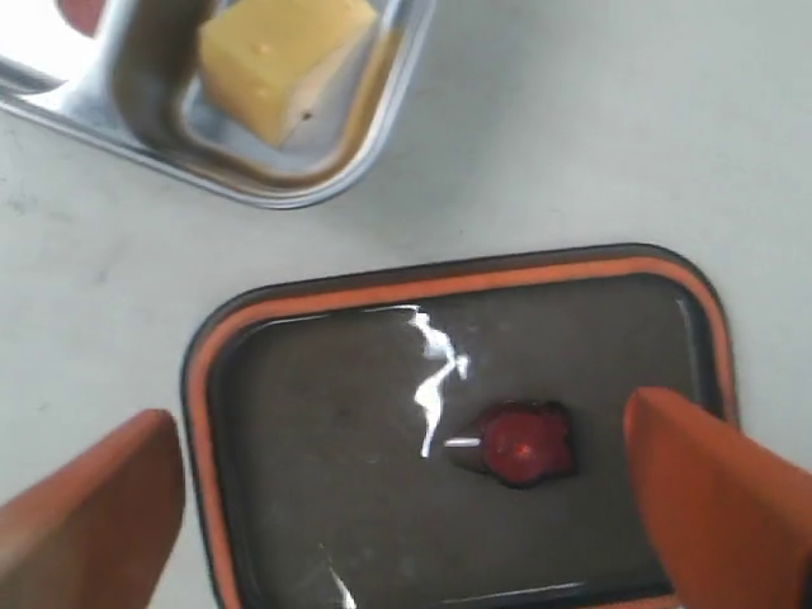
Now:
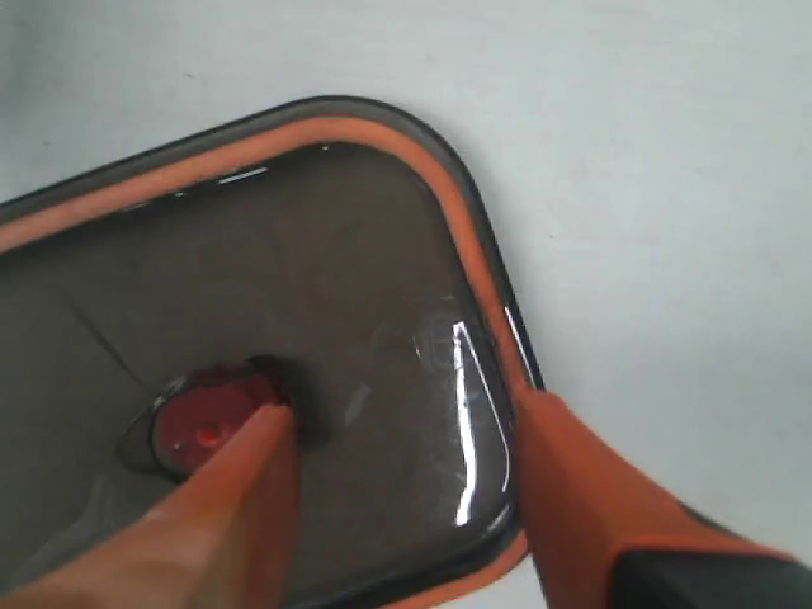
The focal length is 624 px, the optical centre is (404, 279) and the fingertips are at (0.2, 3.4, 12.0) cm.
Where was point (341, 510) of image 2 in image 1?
[578, 526]
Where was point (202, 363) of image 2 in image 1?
[514, 399]
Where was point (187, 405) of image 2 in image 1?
[510, 423]
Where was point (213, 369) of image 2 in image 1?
[522, 405]
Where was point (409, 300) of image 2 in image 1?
[663, 385]
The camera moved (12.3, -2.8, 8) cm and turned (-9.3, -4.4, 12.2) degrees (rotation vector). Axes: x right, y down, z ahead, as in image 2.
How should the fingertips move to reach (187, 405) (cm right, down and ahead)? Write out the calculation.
Same point in image 1: (510, 423)
Lens distortion: small
Without the rotation = (510, 423) rotated by (9.3, 4.4, -12.2) degrees = (574, 291)
Parallax in x = 574 − 187 = 387 px
Pixels from centre = 574 − 404 = 170 px
Depth = (focal length × move right − pixels from centre × move ahead) / parallax = (624 × 12.3 − 170 × 8) / 387 = (7675.2 − 1360) / 387 = 6315.2 / 387 = 16.3 cm
Right of the camera = (x − centre x) × depth / focal length = (187 − 404) × 16.3 / 624 = -5.7 cm
Down from the camera = (y − centre y) × depth / focal length = (405 − 279) × 16.3 / 624 = 3.3 cm
Offset = (right, down, depth) − fingertips = (-5.7, 3.3, 16.3) − (0.2, 3.4, 12.0) = (-5.9, -0.1, 4.3) cm
Between the fingers? no
